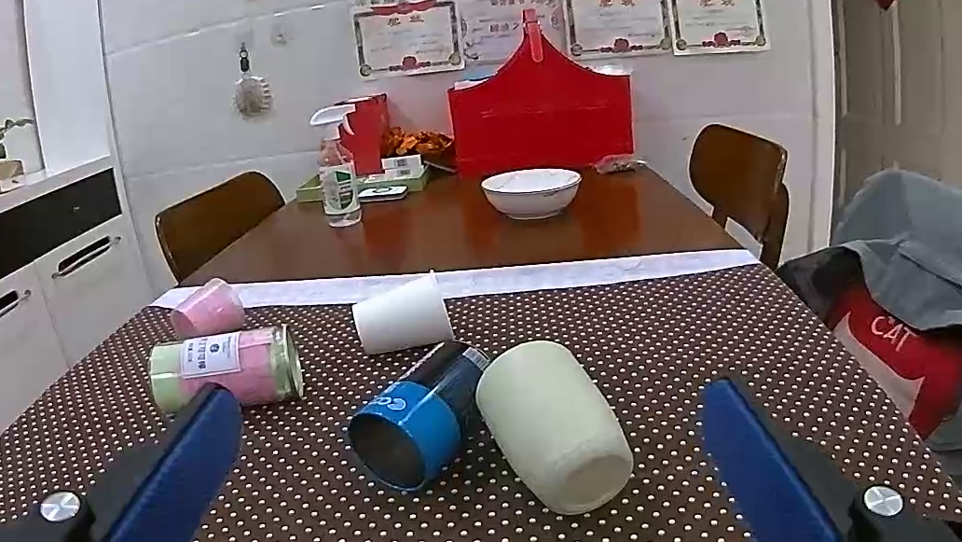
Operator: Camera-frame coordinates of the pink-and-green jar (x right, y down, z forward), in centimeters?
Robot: -20.8, 12.3, 44.7
